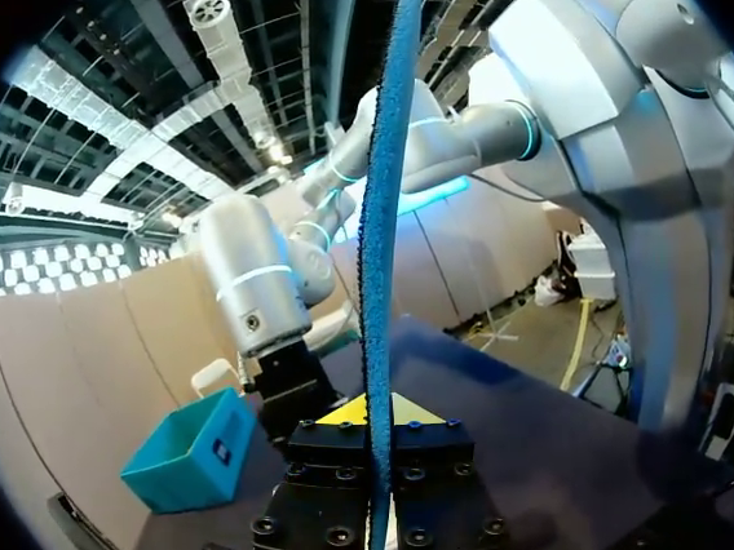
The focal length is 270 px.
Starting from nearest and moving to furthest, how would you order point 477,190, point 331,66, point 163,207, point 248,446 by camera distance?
point 248,446 < point 477,190 < point 331,66 < point 163,207

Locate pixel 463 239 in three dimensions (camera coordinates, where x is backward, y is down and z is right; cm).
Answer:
(-230.1, -32.1, 84.6)

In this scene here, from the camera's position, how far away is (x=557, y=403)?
31.3 centimetres

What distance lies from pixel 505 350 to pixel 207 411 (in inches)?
73.62

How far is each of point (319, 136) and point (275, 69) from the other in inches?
101.73

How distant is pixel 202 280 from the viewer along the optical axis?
245.4 centimetres

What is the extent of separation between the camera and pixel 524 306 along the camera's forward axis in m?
2.241

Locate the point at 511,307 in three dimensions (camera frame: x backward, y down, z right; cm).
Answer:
(-234.9, 30.4, 137.8)

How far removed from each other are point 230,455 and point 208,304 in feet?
7.770

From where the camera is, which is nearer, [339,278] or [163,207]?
[339,278]

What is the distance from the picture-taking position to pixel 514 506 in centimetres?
19.4

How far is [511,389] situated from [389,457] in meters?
0.444

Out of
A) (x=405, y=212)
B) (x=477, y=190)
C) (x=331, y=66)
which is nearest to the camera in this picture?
(x=405, y=212)

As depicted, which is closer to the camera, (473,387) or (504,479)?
(504,479)

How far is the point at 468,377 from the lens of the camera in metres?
0.513

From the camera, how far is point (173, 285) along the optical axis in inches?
86.63

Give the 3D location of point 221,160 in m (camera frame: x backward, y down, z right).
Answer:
(-5.226, -2.639, -3.333)

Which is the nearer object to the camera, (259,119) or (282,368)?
(282,368)

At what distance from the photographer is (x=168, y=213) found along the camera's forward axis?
552.7 centimetres

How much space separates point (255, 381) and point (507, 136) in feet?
1.693

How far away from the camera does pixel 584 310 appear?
1629 millimetres

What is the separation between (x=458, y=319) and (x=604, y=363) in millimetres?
1673

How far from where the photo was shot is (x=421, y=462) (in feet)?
0.220
